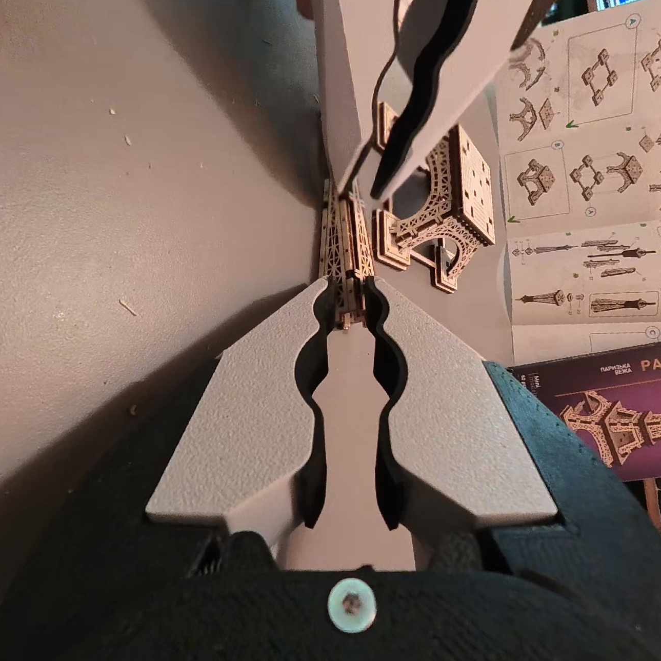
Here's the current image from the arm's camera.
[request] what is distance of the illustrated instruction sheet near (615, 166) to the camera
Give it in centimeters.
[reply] The depth is 32.8 centimeters.
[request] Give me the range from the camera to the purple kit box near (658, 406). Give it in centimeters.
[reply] Close to 28.9 centimeters.
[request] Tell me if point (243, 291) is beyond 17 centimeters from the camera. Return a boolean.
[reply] False
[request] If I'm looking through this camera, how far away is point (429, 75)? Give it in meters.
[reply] Close to 0.132 meters.
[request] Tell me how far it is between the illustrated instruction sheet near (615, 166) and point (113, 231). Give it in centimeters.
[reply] About 38.6 centimeters, straight-line.
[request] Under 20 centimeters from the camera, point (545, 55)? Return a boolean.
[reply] False
